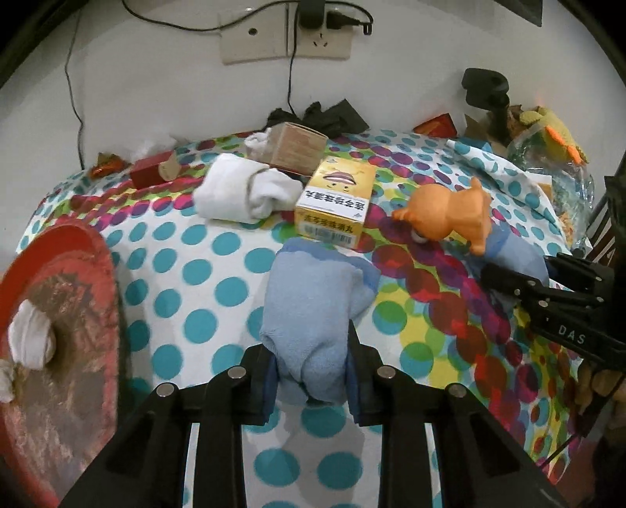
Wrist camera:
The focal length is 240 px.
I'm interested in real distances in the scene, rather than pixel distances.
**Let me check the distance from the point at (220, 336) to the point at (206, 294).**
0.033 metres

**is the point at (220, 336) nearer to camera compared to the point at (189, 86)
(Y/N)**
Y

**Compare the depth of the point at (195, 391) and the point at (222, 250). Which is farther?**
The point at (222, 250)

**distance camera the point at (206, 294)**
0.156 metres

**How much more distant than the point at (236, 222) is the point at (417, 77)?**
0.064 metres

